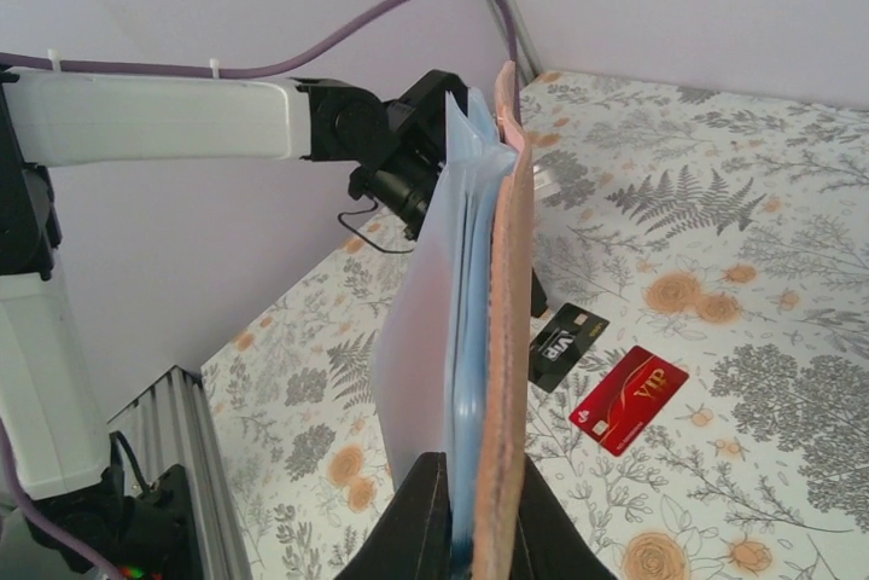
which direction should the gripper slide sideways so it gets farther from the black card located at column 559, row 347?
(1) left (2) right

1

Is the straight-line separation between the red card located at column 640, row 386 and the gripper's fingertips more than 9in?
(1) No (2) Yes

2

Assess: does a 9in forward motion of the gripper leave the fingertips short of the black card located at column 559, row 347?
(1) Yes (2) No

1

